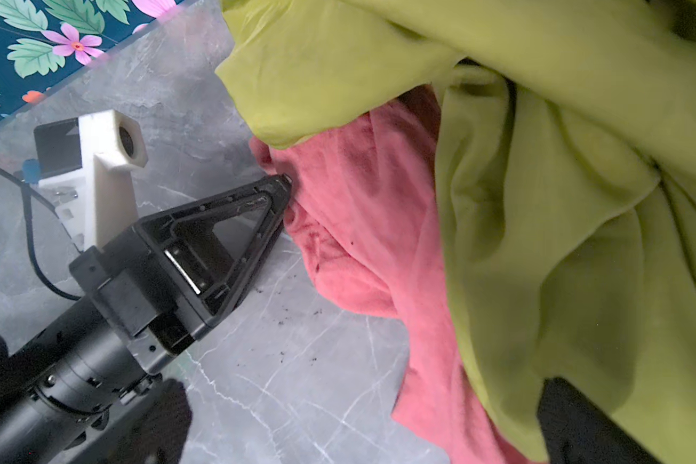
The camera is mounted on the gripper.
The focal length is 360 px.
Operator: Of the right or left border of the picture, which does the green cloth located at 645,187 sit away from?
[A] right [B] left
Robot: [B] left
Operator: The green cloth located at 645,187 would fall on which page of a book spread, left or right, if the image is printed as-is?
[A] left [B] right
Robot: [B] right
